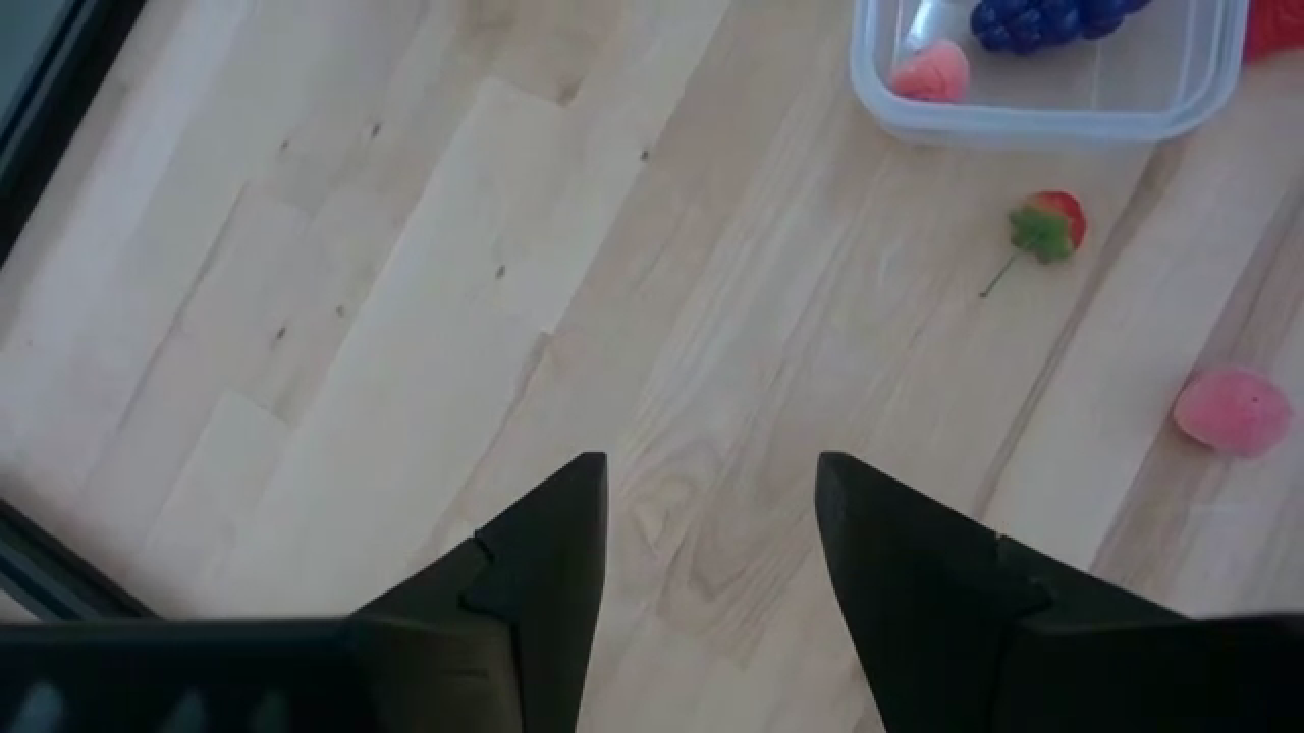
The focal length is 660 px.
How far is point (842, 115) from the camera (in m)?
0.284
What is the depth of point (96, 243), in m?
0.347
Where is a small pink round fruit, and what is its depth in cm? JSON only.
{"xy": [1233, 414], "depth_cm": 22.7}
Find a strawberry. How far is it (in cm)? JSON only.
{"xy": [1048, 222], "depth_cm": 24.6}
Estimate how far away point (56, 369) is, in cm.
34.4
